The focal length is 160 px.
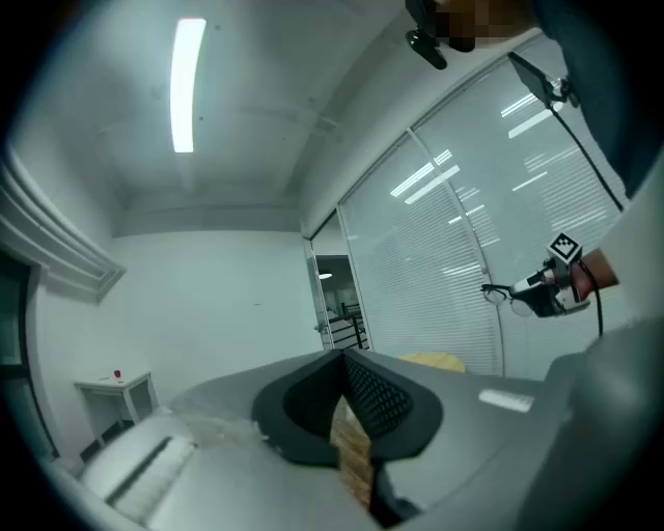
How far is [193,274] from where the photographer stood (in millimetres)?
1577

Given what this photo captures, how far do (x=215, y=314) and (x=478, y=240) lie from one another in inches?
101.54

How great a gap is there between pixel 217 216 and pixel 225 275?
96.6 cm

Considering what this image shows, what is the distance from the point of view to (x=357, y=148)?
1.395m

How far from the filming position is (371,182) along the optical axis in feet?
4.473

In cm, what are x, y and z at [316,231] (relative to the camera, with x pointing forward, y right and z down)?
(229.6, -27.0, -52.8)

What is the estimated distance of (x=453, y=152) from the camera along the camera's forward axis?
740 millimetres

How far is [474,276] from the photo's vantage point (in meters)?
0.751

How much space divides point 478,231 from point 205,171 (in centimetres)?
318.8

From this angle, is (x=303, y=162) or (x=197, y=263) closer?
(x=197, y=263)

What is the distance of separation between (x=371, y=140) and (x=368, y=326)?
1.823 metres

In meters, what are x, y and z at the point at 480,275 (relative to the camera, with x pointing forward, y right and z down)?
(0.720, 0.853, 0.049)

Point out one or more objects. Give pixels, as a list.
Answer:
- glasses [498,295]

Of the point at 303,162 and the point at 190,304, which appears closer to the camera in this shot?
the point at 190,304

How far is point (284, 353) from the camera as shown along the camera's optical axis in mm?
1886

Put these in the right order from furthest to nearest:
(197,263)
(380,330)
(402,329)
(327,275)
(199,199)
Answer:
1. (327,275)
2. (199,199)
3. (197,263)
4. (380,330)
5. (402,329)

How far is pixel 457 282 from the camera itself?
2.767ft

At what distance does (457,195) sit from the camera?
0.789m
